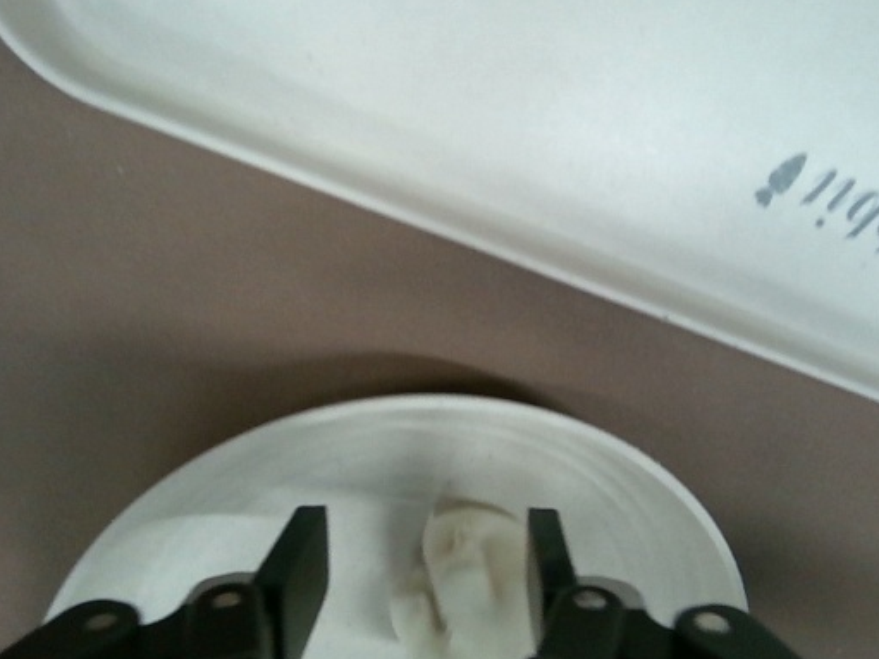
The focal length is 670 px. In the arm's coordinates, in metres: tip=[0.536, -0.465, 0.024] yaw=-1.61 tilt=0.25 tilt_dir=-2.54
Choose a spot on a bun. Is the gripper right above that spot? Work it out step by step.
Bun: pixel (472, 585)
Spot straight below the gripper: (422, 553)
Error right in the image: about 0.011 m
Error up in the image: about -0.005 m
Image right, in the arm's axes = (cos(yaw), sin(yaw)) = (cos(-1.61), sin(-1.61)) = (-0.039, -0.999)
Image up, in the arm's axes = (-sin(yaw), cos(yaw)) = (0.999, -0.039)
Move = error right * image right + error up * image up = 0.011 * (-0.039, -0.999) + (-0.005) * (0.999, -0.039) = (-0.005, -0.011) m
Target = tip + move = (0.536, -0.465) + (-0.005, -0.011) = (0.531, -0.476) m
Length of the move = sqrt((-0.005)^2 + (-0.011)^2) = 0.012 m
Lined up (within 0.02 m)? 0.012 < 0.02, so yes
